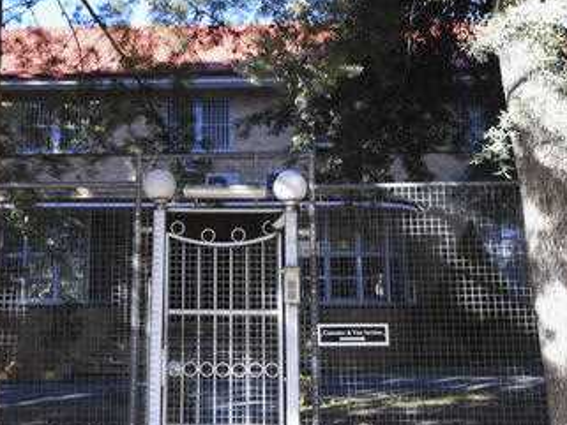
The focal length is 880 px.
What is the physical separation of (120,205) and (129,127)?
42.9 inches

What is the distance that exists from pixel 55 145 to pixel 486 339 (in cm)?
493

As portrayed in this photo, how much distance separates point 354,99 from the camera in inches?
418

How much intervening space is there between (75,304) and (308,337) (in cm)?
252

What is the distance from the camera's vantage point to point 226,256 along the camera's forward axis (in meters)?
7.60

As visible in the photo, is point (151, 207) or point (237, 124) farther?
point (237, 124)

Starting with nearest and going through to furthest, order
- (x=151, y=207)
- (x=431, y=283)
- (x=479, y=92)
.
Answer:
(x=151, y=207) → (x=431, y=283) → (x=479, y=92)

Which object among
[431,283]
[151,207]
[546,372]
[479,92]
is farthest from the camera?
[479,92]

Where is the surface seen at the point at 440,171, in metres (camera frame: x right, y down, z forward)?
(3.36, -0.90, 19.32)

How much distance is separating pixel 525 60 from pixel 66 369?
5417mm

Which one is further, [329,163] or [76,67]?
[329,163]

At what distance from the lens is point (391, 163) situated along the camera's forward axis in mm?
11785

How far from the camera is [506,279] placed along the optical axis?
8599 mm

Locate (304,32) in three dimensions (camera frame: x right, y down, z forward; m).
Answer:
(0.18, -1.56, 7.55)

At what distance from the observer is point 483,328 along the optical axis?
882cm

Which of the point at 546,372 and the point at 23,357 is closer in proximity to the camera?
the point at 546,372

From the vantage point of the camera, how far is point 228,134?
17.7m

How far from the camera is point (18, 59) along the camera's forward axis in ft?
30.9

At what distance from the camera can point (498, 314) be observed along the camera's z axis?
8749mm

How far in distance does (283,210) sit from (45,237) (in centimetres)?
262

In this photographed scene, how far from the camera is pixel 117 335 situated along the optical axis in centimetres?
868

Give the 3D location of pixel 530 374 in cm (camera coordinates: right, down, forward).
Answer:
(243, 159, 912)

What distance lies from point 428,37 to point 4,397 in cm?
628
